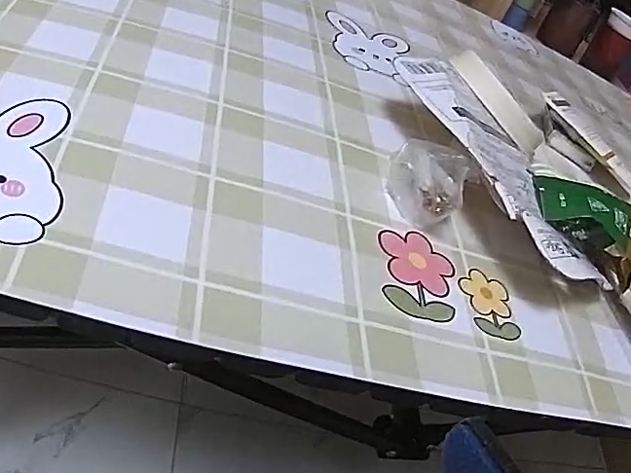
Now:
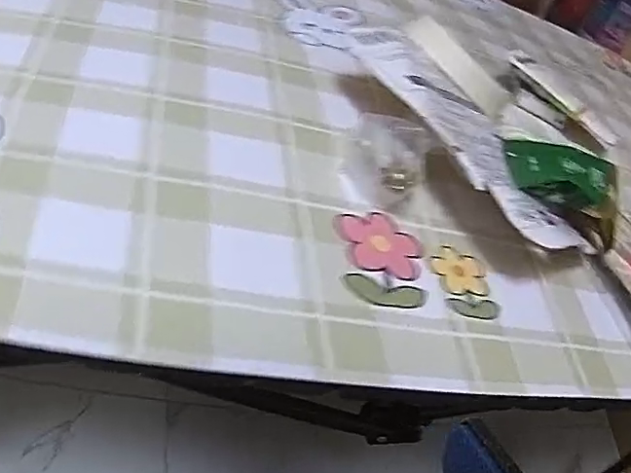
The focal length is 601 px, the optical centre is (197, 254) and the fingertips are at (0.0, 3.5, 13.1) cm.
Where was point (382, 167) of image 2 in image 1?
[423, 190]
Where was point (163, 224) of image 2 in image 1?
[219, 222]
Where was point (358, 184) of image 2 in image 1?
[400, 204]
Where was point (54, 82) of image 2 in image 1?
[119, 78]
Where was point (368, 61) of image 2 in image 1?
[415, 89]
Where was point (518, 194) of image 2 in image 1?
[546, 226]
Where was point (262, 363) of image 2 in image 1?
[305, 357]
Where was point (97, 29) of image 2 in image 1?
[161, 33]
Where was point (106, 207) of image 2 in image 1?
[168, 201]
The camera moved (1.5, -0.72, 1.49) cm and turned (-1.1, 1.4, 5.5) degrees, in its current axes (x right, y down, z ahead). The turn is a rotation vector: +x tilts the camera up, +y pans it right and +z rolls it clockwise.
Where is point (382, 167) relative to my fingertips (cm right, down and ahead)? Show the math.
In image 1: (423, 190)
Lens distortion: too large to triangulate
Estimated depth ≈ 27.1 cm
Right of the camera ≈ 8.7 cm
Down from the camera ≈ -4.1 cm
From the fingertips = (right, down, depth) - fingertips = (8.7, -4.1, 27.1) - (0.0, 3.5, 13.1) = (8.7, -7.6, 14.0) cm
Between the fingers? no
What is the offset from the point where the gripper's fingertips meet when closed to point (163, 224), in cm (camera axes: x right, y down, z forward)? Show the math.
In image 1: (219, 222)
Lens distortion: small
Corrected for the turn = (219, 222) rotated by (1.1, -1.4, -5.5) degrees = (201, 209)
Parallax in x = 201 - 163 = 38 px
Pixels from centre = 201 - 197 = 4 px
Depth = (focal length * move right - pixels from centre * move ahead) / parallax = (601 * 1.5 - 4 * 1.49) / 38 = (901.5 - 5.96) / 38 = 895.54 / 38 = 23.6 cm
Right of the camera = (x - centre x) * depth / focal length = (163 - 197) * 23.6 / 601 = -1.3 cm
Down from the camera = (y - centre y) * depth / focal length = (224 - 254) * 23.6 / 601 = -1.2 cm
From the fingertips = (right, down, depth) - fingertips = (-1.3, -1.2, 23.6) - (0.0, 3.5, 13.1) = (-1.3, -4.7, 10.5) cm
Between the fingers? no
